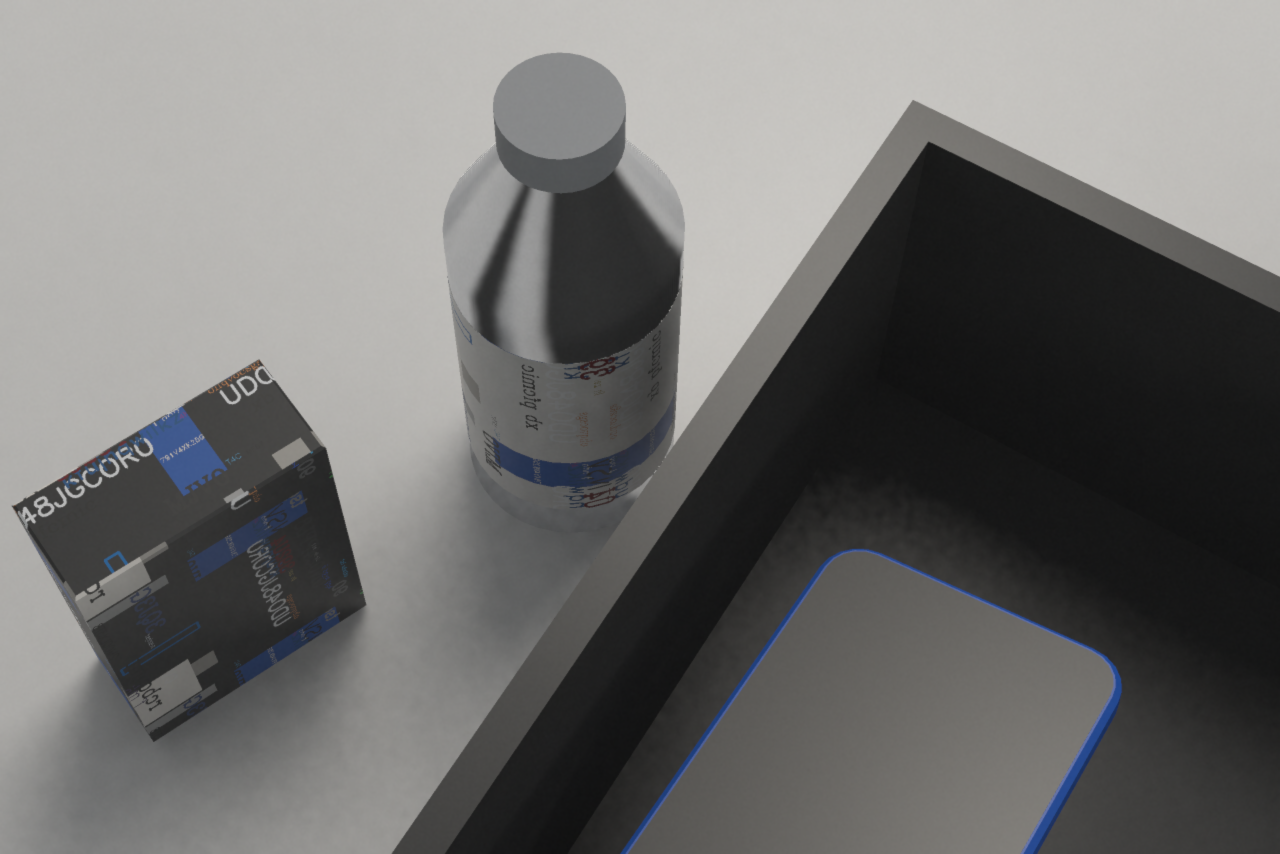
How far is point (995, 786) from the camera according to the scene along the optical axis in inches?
18.18

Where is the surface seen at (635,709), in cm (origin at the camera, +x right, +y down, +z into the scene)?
(-0.1, 7.2, 53.5)

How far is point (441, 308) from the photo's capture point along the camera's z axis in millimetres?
632

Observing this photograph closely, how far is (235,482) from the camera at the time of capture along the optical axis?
497mm

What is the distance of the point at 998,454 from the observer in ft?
1.991

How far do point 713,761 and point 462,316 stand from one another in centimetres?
12.9

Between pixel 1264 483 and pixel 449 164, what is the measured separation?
0.877ft

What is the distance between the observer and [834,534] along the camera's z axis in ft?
1.948

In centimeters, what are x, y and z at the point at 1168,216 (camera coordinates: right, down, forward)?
(16.5, -6.6, 65.1)

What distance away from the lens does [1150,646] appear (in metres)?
0.578

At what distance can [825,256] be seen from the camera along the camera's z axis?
49.9 cm

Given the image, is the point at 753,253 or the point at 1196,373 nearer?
the point at 1196,373

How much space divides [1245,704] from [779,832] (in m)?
0.176

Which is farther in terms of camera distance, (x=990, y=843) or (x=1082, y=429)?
(x=1082, y=429)

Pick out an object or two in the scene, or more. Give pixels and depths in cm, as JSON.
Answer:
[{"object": "bottle", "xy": [565, 299], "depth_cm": 49.5}]

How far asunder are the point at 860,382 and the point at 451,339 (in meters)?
0.124

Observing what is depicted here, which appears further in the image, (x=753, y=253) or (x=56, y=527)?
(x=753, y=253)

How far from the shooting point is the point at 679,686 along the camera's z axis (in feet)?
1.874
